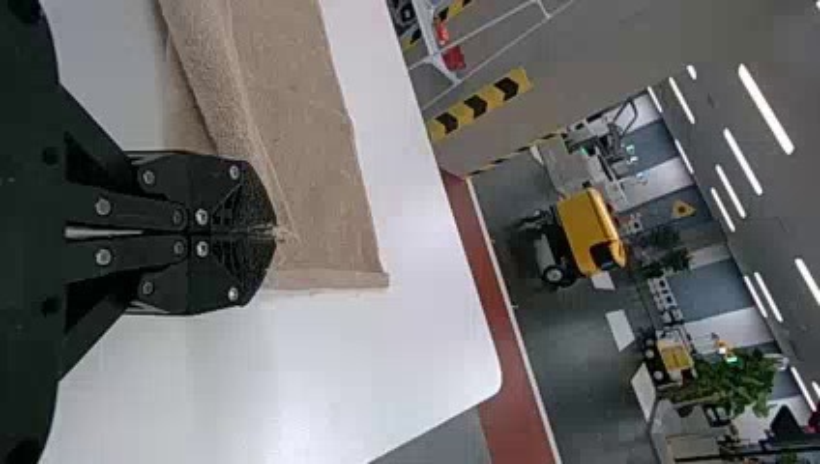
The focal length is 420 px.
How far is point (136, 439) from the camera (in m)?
0.218
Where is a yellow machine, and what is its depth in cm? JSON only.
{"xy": [585, 227], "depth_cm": 383.1}
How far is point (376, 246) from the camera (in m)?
0.447
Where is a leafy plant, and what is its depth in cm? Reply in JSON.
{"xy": [735, 381], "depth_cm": 698.6}
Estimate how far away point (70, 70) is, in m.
0.266
